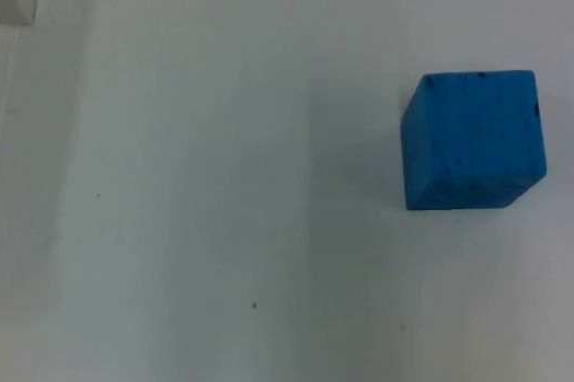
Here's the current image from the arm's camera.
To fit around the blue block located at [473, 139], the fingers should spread 68mm.
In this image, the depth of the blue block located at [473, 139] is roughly 292mm.
